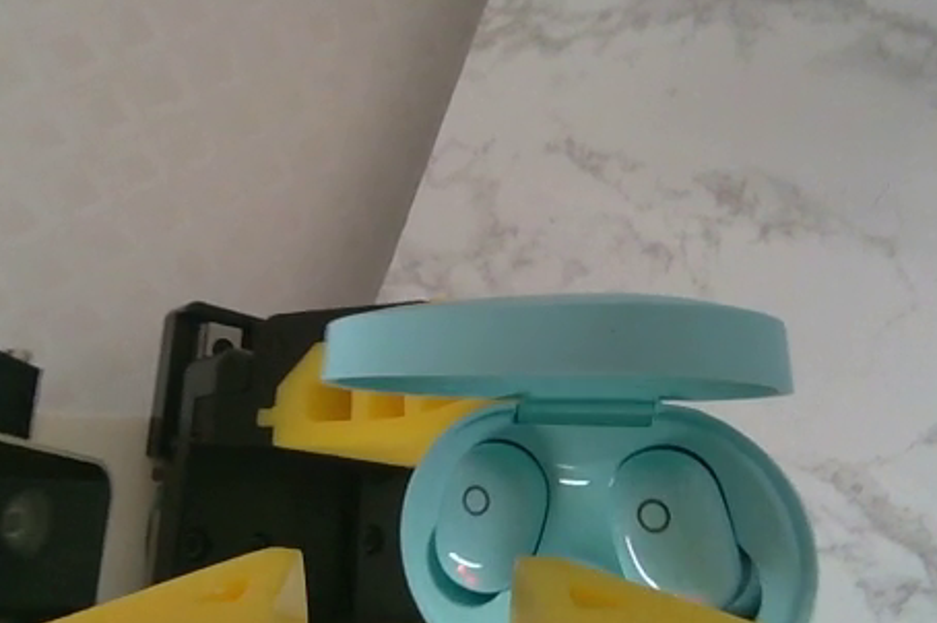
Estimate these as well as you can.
- Given a maximum jaw aperture of 3 cm, is the smooth rounded teal earbud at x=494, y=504 narrow enough to be grasped between the jaws?
a) Yes
b) No
- a
- In this photo, which way must the mint-green oval plastic case at x=585, y=374 travel vertically to reach the smooth rounded teal earbud: up or down?
a) up
b) down
- b
